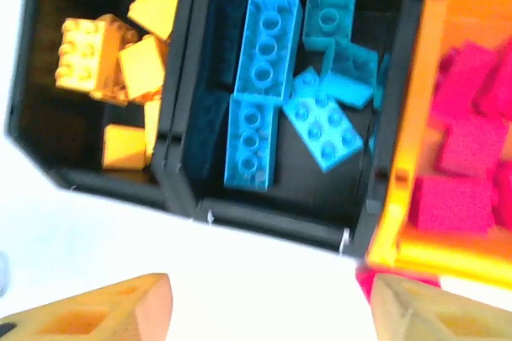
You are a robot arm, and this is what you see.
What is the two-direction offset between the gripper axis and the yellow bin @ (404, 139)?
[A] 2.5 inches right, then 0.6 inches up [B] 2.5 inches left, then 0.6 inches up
A

